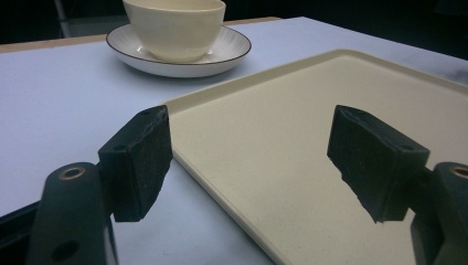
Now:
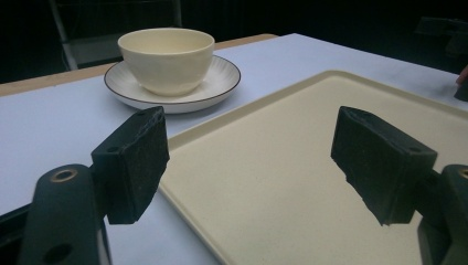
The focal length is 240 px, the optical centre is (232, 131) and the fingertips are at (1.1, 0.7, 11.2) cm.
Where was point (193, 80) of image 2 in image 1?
[201, 45]
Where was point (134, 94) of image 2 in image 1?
[137, 55]
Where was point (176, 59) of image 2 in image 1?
[184, 17]
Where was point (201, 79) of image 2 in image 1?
[209, 46]
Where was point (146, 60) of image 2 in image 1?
[152, 17]
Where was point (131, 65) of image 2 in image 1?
[136, 26]
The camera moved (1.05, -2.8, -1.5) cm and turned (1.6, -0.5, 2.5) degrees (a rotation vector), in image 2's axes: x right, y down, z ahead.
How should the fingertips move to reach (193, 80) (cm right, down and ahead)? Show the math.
Match in image 1: (201, 45)
Lens distortion: small
With the camera's turn undone = (201, 45) rotated by (-1.6, 0.5, -2.5) degrees = (200, 54)
Parallax in y = 54 − 80 = -26 px
Pixels from centre = 54 − 131 = -77 px
Depth = (focal length × move down − pixels from centre × move ahead) / parallax = (240 × (-2.8) − (-77) × (-1.5)) / (-26) = (-672 − 115.5) / (-26) = -787.5 / (-26) = 30.3 cm
Right of the camera ≈ -5.0 cm
Down from the camera ≈ -6.6 cm
From the fingertips = (right, down, depth) − fingertips = (-5.0, -6.6, 30.3) − (1.1, 0.7, 11.2) = (-6.1, -7.3, 19.1) cm
Between the fingers? no
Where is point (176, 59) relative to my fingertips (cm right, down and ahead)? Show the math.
Match in image 1: (184, 17)
Lens distortion: small
With the camera's turn undone = (184, 17) rotated by (-1.6, 0.5, -2.5) degrees = (182, 27)
Parallax in y = 27 − 59 = -32 px
Pixels from centre = 27 − 131 = -104 px
Depth = (focal length × move down − pixels from centre × move ahead) / parallax = (240 × (-2.8) − (-104) × (-1.5)) / (-32) = (-672 − 156) / (-32) = -828 / (-32) = 25.9 cm
Right of the camera ≈ -6.2 cm
Down from the camera ≈ -7.9 cm
From the fingertips = (right, down, depth) − fingertips = (-6.2, -7.9, 25.9) − (1.1, 0.7, 11.2) = (-7.3, -8.6, 14.7) cm
Between the fingers? no
